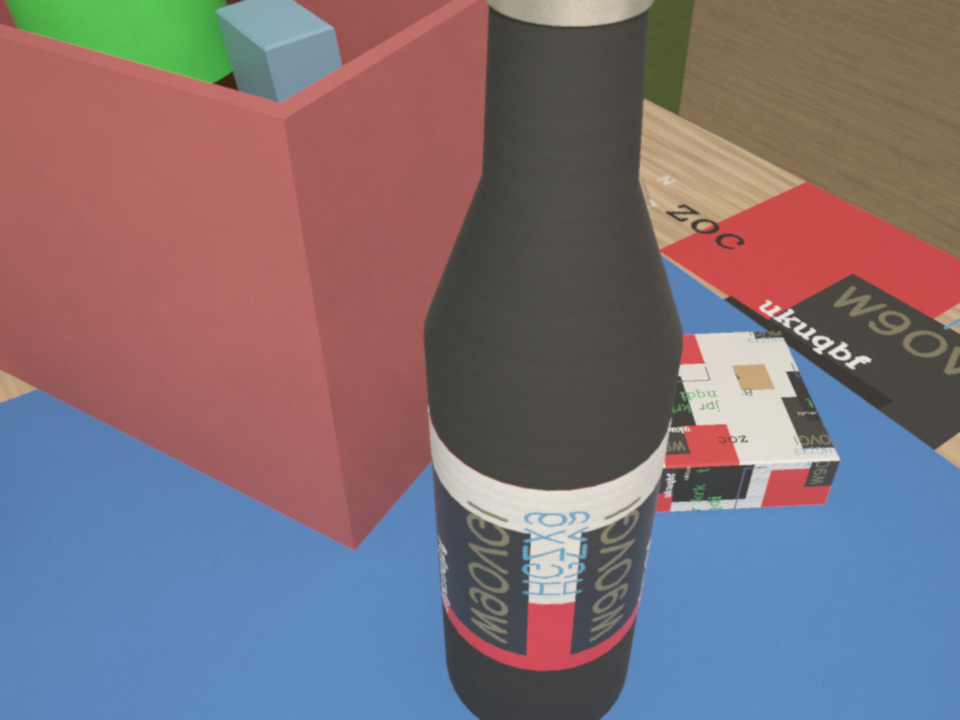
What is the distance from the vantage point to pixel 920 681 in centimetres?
29.5

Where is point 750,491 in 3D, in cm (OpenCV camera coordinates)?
(10.0, 4.9, 34.2)

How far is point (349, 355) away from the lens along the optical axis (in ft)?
0.945

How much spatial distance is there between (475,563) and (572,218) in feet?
0.328

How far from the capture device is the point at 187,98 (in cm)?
23.9

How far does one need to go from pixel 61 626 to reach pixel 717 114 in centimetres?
196.8

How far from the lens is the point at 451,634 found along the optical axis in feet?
0.895

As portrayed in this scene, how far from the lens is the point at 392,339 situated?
0.308 metres

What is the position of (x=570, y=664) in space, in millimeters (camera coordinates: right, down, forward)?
(25, 84, 255)

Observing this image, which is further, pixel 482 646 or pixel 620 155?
pixel 482 646

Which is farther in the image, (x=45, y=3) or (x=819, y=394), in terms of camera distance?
(x=819, y=394)

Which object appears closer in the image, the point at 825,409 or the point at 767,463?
the point at 767,463

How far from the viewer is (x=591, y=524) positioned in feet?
0.708

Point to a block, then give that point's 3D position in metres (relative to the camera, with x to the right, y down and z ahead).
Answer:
[277,47], at (-0.074, -0.114, 0.337)

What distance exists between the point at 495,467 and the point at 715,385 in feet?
0.593

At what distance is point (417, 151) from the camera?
0.283m

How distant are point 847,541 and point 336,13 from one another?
1.081 ft

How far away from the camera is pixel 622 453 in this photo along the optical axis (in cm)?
20.4
